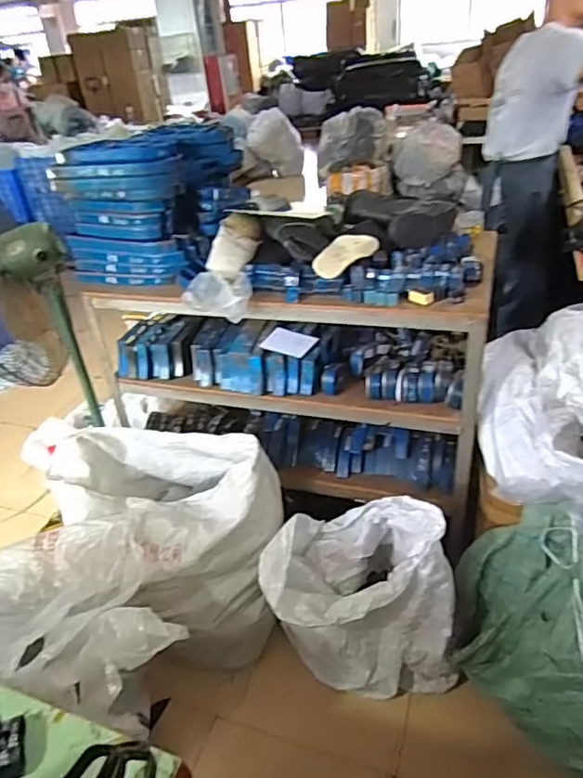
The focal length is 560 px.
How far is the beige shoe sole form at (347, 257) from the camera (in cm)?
140.5
